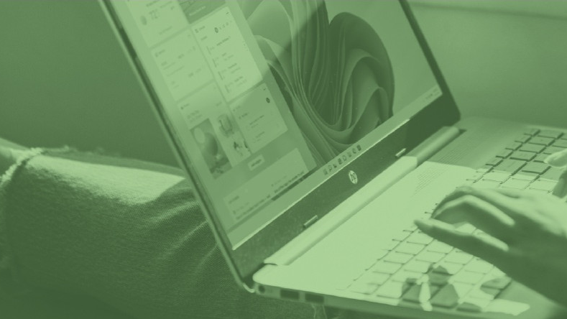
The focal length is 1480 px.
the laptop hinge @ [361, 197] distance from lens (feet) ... 4.4
